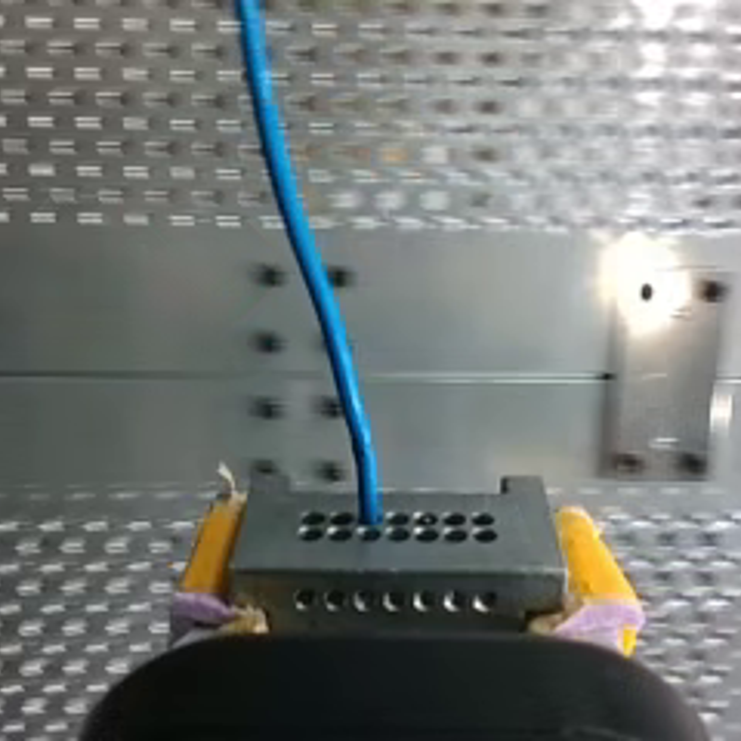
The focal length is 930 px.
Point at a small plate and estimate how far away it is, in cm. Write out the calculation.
Location: (662, 378)
Endpoints: (662, 239), (662, 480)
Size in pixels = 480 − 239 = 241 px
True size ≈ 11.3 cm
Distance = focal length × true size ÷ size in pixels = 930 × 11.3 ÷ 241 = 43.6 cm
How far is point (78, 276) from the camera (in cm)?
41.3
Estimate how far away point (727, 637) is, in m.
0.467
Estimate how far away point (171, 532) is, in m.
0.438
